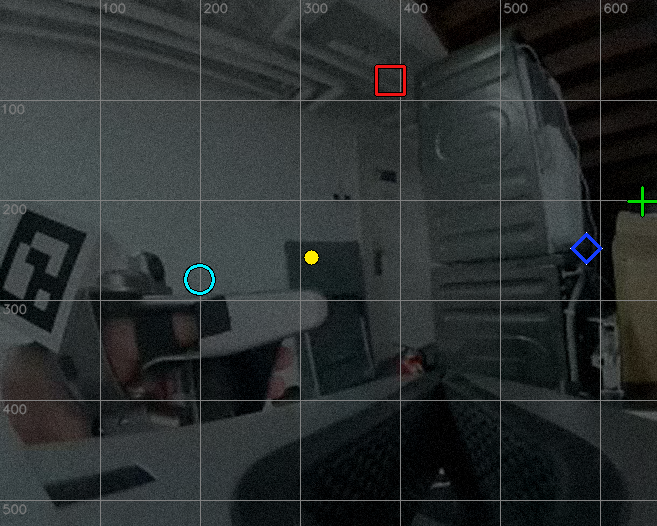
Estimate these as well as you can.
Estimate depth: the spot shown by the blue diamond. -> 92.0 centimetres.
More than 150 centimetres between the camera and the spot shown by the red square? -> Yes.
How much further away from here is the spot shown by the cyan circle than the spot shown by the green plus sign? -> 121.2 centimetres.
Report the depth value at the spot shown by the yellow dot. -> 232.8 centimetres.
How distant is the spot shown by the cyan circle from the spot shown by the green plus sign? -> 253.7 centimetres.
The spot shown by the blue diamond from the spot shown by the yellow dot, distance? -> 174.5 centimetres.
